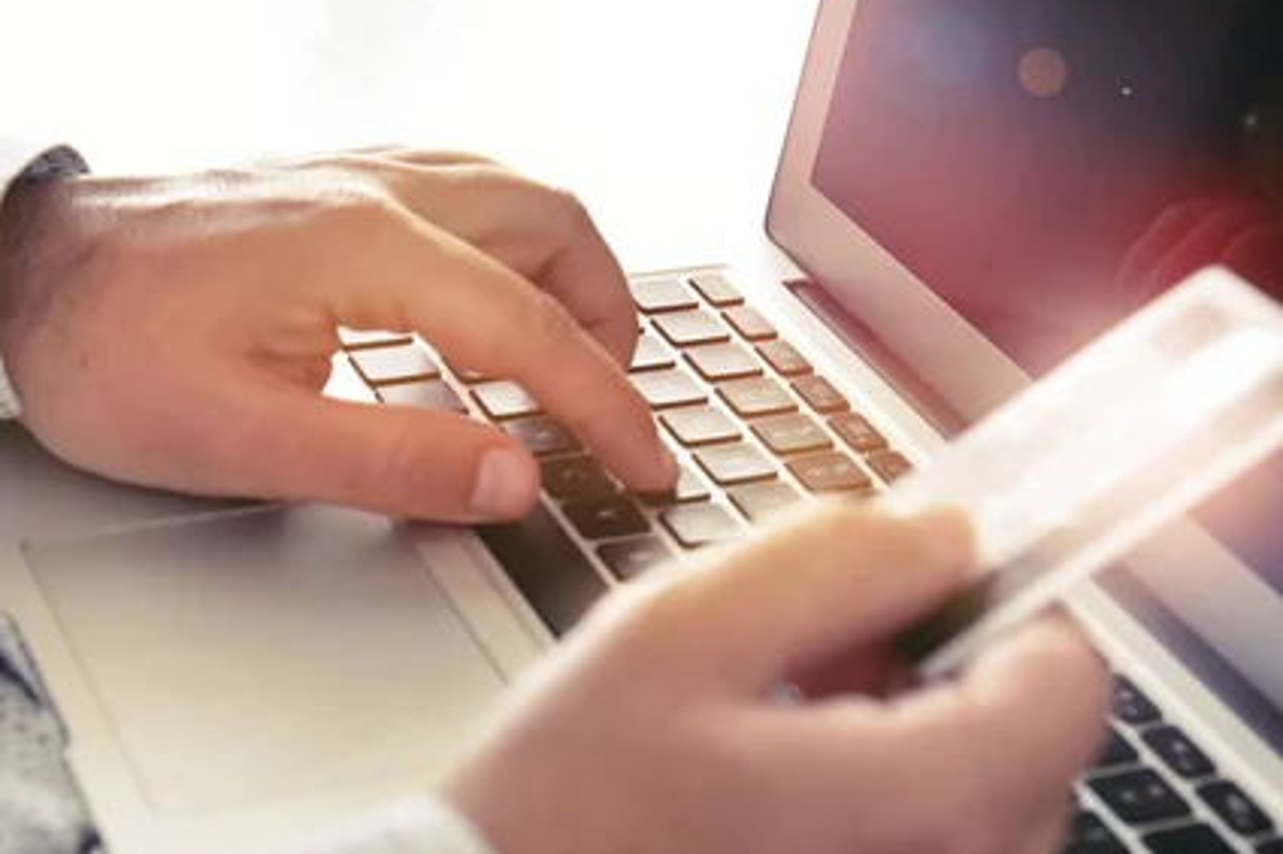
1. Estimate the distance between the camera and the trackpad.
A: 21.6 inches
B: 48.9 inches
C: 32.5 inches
A
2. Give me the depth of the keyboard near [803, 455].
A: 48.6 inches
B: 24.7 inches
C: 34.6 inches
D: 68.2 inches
B
